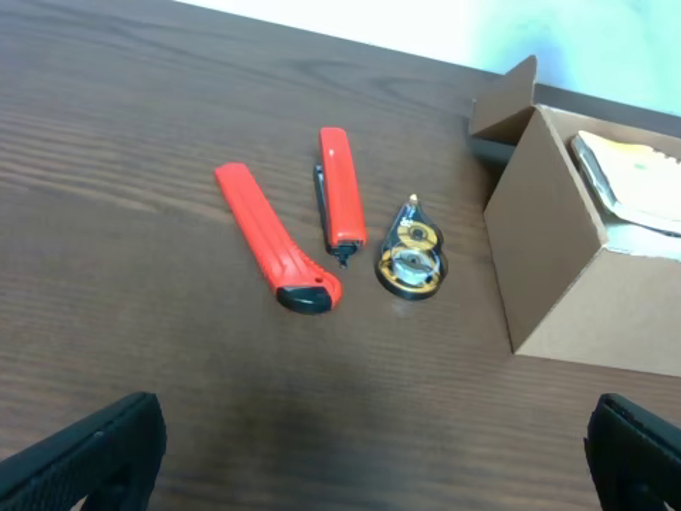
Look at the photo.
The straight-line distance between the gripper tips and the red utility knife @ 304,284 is 177 mm.
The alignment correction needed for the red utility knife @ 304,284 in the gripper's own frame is 39 mm to the left and 60 mm down.
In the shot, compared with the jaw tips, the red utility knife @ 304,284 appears higher.
